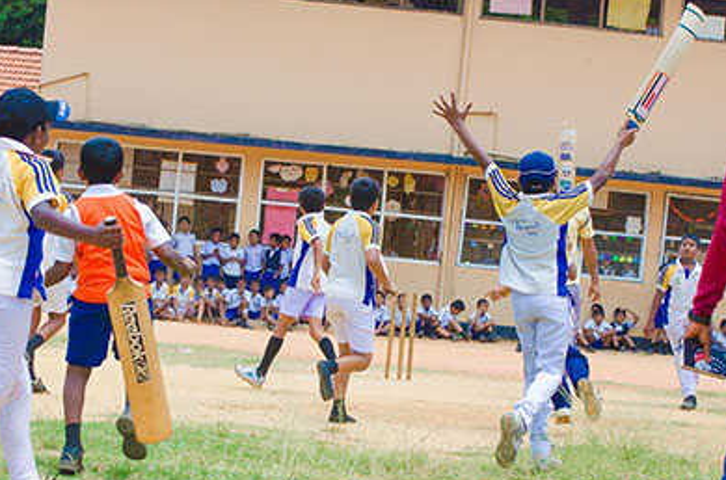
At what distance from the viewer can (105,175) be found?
8172mm

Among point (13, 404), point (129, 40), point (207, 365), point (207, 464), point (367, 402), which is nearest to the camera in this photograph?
point (13, 404)

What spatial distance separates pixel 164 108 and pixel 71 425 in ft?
63.1

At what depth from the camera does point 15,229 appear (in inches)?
255

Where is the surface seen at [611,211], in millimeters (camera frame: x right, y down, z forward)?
(4786, -554, 28320)

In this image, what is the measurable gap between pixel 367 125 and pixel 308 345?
6037 millimetres

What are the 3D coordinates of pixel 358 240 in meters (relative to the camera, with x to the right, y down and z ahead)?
(-0.04, 0.01, 12.63)

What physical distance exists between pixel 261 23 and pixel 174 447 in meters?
18.6

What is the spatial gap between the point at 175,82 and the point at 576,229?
14562 millimetres

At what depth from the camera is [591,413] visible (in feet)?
40.8

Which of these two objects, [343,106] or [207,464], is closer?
[207,464]

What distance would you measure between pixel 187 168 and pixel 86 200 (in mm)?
19114

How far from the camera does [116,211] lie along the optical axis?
836 cm

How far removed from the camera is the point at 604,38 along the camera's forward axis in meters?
27.6

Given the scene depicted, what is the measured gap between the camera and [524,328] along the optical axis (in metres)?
9.86

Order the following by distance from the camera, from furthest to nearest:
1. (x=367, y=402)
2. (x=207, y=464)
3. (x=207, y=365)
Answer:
1. (x=207, y=365)
2. (x=367, y=402)
3. (x=207, y=464)

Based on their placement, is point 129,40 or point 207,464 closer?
point 207,464

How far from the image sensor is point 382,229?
2735 cm

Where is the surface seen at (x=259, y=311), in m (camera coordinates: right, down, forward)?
(-1.87, 1.30, 26.40)

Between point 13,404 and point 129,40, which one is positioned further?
point 129,40

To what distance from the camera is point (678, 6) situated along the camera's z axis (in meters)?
28.0

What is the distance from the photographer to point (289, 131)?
2711 centimetres

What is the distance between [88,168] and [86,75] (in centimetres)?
1911
